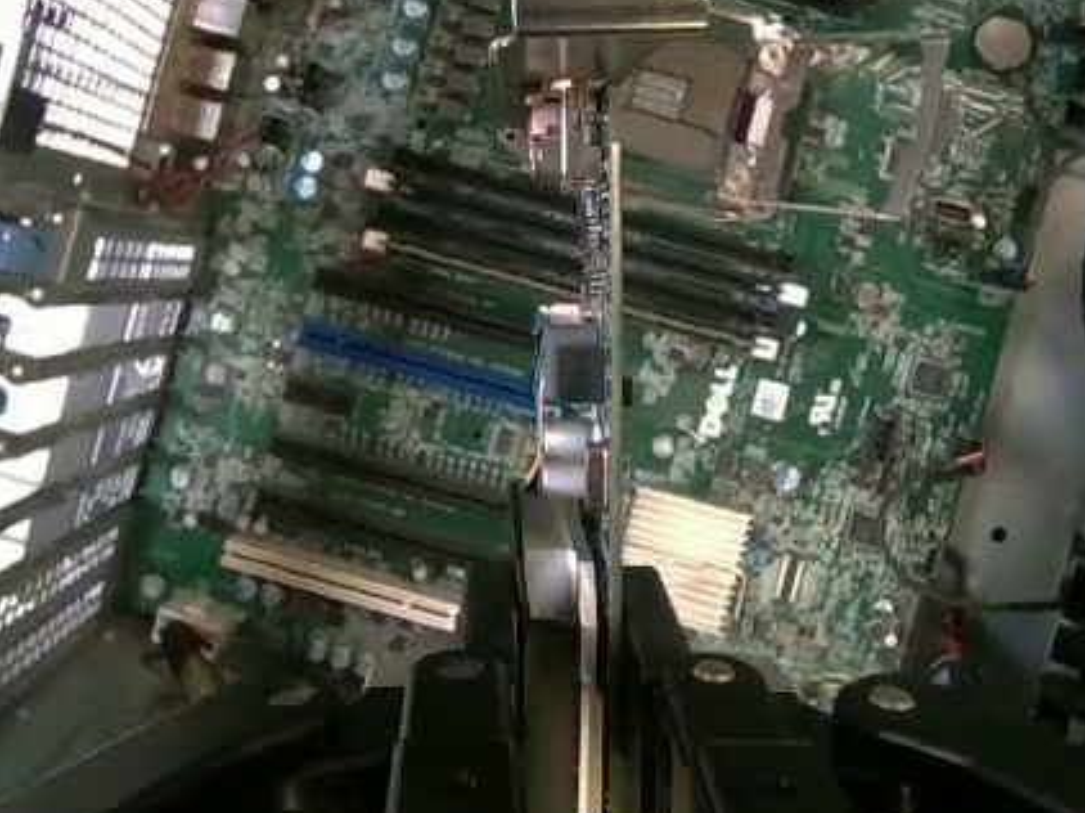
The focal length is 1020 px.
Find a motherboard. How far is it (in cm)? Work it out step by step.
Location: (839, 158)
Edge pixels: (198, 179), (992, 372)
Size in the image = sqrt((992 - 198)^2 + (372 - 179)^2) = 817 px
Real size ≈ 29.1 cm
Depth = focal length * real size / size in the image = 1020 * 29.1 / 817 = 36.3 cm
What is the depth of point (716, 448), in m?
0.36
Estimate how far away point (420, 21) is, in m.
0.36
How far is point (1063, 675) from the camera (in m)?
0.31
